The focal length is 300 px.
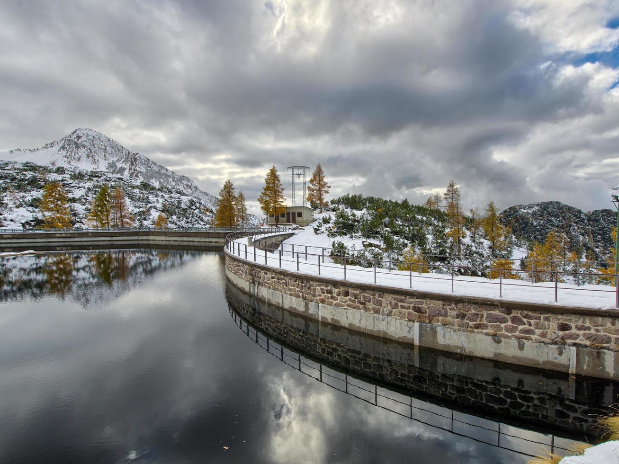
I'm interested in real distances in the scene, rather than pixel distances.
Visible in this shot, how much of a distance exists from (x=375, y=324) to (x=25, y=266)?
4104cm

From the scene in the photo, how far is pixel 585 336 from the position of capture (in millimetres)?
8737

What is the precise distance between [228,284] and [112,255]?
2928cm

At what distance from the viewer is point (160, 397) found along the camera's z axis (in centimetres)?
908

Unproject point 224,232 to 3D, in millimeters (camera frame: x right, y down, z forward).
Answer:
(-16467, 158, 58881)

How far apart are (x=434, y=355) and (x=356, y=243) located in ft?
83.2

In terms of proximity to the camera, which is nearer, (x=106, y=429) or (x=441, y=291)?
(x=106, y=429)

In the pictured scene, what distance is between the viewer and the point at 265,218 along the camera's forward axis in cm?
6965

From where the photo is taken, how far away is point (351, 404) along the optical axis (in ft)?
28.8

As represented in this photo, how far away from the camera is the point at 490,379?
30.5ft

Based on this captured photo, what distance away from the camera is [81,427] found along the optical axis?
7856 millimetres

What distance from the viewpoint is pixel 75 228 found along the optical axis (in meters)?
66.2

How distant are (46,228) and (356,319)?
79239mm

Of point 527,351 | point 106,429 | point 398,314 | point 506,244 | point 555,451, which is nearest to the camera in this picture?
point 555,451

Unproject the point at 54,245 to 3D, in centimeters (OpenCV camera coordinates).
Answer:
(-4765, 264, 5797)

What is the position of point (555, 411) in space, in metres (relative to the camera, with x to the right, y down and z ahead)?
(6.61, 4.82, 7.83)

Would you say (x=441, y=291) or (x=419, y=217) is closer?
(x=441, y=291)

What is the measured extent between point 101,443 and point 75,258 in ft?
140

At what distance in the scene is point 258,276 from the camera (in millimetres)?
18654

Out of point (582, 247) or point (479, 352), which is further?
point (582, 247)

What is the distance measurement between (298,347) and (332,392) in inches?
143

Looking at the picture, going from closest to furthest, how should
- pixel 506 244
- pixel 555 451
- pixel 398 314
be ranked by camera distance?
pixel 555 451, pixel 398 314, pixel 506 244

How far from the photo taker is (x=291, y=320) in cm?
1560
